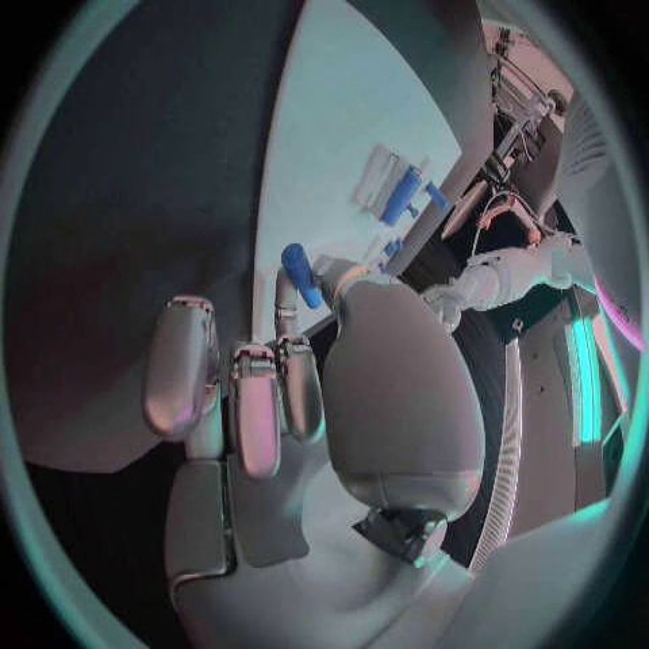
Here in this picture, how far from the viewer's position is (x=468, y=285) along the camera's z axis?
0.327 m

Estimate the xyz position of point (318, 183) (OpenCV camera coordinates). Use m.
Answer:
(-0.002, -0.092, 0.132)

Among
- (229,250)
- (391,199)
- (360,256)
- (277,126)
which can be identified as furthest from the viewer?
(360,256)

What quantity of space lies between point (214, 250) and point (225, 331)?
0.338 feet

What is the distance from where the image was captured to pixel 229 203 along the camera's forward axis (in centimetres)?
10.1

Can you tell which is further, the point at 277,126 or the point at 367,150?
the point at 367,150

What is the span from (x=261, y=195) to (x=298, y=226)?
51mm

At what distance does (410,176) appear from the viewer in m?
0.155

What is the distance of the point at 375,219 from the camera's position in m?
0.237

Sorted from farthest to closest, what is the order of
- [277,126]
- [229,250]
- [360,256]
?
[360,256] → [229,250] → [277,126]

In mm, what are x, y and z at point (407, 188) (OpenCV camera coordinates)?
(95, -118, 165)

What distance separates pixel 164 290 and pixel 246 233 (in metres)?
0.074

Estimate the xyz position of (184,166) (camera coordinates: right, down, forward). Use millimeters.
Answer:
(-71, -65, 65)

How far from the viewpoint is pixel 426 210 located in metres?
0.364

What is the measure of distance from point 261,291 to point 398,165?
0.584 ft

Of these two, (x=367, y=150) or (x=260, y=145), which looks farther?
(x=367, y=150)

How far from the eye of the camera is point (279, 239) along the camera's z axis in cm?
15.2

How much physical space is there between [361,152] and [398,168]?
4.8 cm

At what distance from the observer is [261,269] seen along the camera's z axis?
165mm

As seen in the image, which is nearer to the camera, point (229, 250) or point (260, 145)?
point (260, 145)

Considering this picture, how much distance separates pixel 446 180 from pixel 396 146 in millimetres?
282

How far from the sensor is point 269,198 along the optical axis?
0.114 meters

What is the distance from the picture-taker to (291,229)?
0.152 metres
